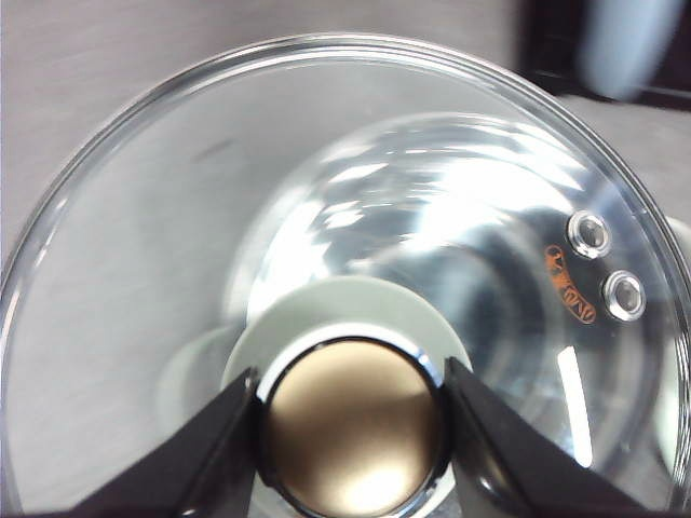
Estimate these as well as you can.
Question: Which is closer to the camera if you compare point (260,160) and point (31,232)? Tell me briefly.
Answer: That would be point (31,232).

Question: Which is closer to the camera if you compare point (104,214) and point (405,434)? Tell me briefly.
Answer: That would be point (405,434).

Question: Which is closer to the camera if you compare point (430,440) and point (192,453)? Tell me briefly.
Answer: That would be point (192,453).

